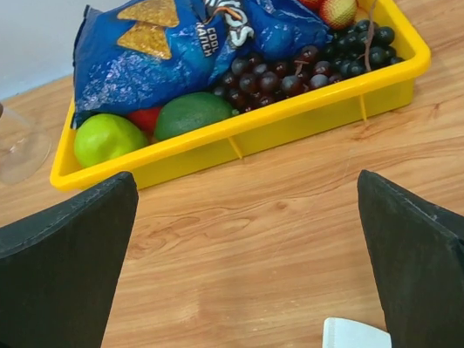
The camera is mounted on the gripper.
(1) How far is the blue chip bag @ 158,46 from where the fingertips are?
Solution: Distance is 259 millimetres.
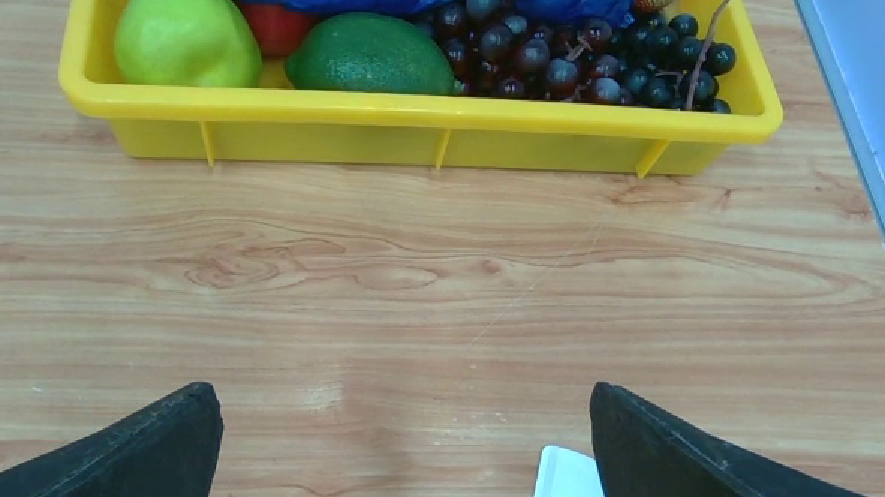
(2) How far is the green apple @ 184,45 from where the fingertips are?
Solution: Distance is 236 millimetres.
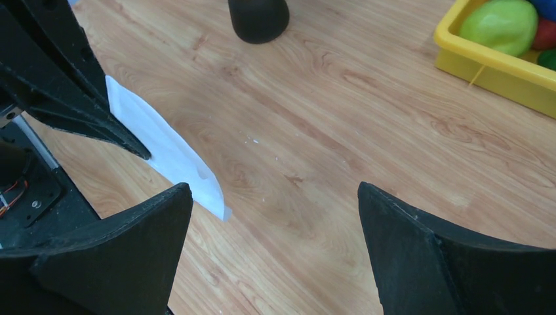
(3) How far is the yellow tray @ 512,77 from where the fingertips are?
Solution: Distance is 307 millimetres.
